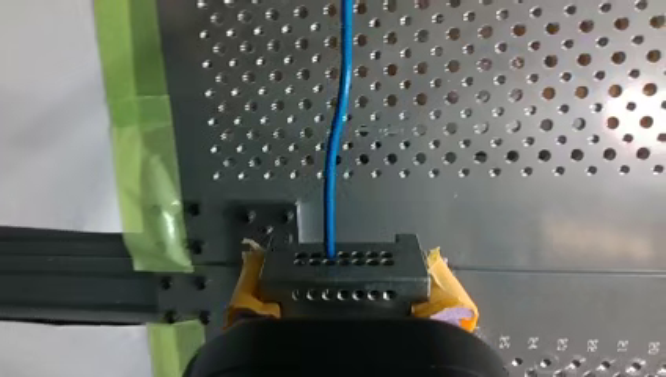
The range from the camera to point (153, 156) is 36.1 cm.
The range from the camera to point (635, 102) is 29.8 cm.
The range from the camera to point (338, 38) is 32.0 cm.
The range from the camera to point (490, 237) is 33.2 cm.
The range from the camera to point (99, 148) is 36.7 cm.
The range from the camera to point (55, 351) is 42.0 cm.
